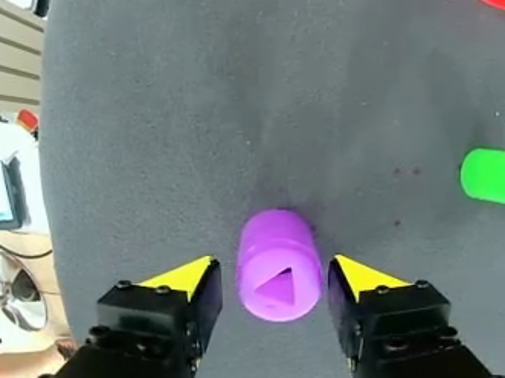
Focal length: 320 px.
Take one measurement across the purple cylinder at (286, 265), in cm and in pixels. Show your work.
Physical size ≈ 3.0 cm
Endpoints: (237, 265), (321, 265)
Size in pixels = 321 − 237 = 84 px
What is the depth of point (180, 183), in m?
0.16
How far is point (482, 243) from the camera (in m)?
0.17
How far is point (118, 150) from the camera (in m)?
0.16
